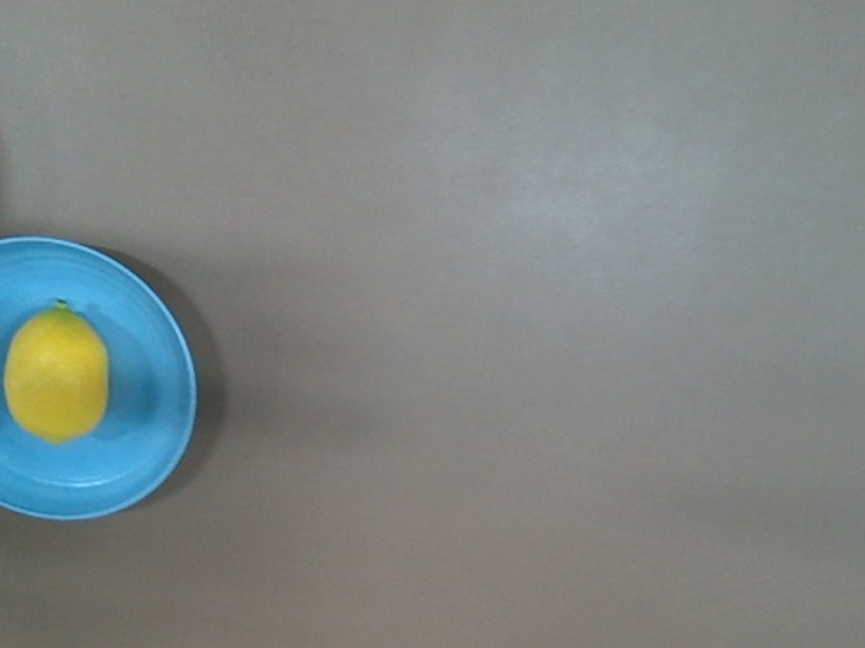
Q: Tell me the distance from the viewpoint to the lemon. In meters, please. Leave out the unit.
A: 0.430
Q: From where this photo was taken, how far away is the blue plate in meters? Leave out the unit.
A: 0.493
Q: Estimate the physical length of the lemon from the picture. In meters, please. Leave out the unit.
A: 0.091
